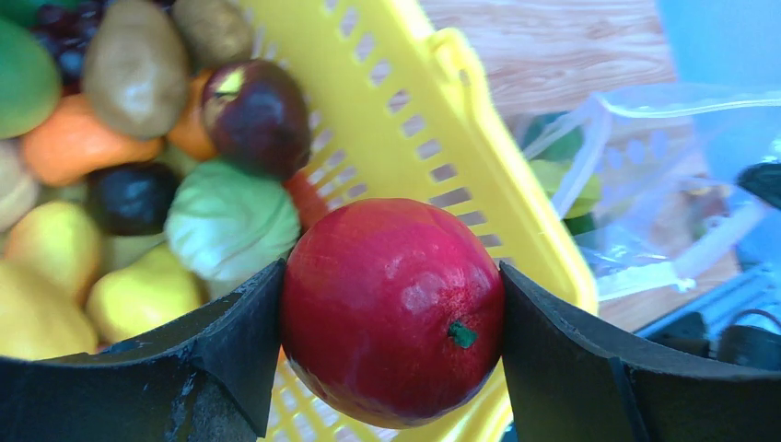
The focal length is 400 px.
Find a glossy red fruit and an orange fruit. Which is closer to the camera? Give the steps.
Glossy red fruit: pixel (391, 310), depth ≈ 10.4 cm
Orange fruit: pixel (72, 146), depth ≈ 26.1 cm
Compare the depths: 10.4 < 26.1
Answer: glossy red fruit
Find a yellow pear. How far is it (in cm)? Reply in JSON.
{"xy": [145, 294], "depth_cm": 27.2}
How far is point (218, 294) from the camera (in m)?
0.31
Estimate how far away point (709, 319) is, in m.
0.60
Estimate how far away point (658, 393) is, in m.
0.06
